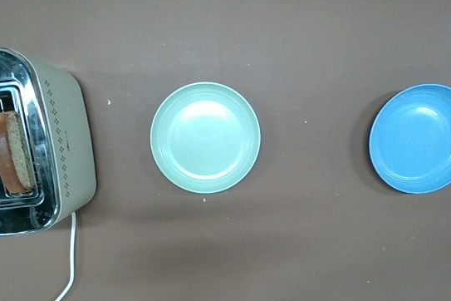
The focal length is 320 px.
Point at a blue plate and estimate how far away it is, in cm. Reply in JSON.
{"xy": [419, 130], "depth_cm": 59.5}
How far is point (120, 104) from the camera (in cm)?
59.3
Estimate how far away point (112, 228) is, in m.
0.64
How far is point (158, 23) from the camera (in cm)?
56.8
